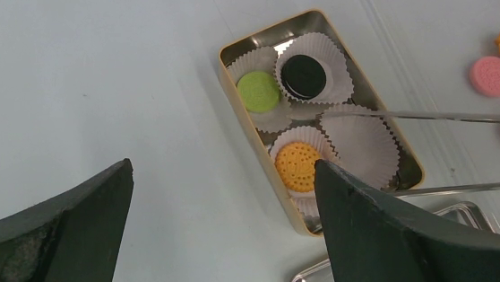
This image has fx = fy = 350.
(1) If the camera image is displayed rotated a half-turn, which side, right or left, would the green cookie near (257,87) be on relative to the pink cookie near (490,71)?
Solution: Right.
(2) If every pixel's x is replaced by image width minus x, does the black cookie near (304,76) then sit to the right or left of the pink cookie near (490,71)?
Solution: Right.
